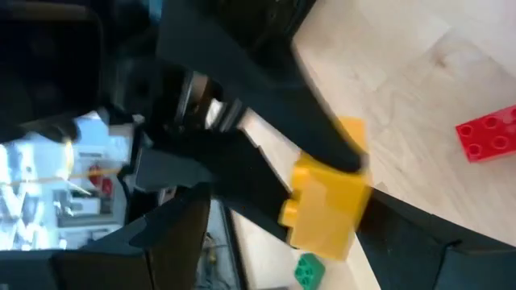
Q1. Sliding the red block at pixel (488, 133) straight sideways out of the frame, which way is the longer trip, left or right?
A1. Left

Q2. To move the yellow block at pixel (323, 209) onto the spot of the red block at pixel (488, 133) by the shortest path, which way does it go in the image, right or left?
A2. Right

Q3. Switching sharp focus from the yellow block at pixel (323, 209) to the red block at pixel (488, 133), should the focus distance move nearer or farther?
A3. Farther

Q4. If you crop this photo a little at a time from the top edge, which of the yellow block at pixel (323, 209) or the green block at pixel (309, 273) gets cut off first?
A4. The yellow block

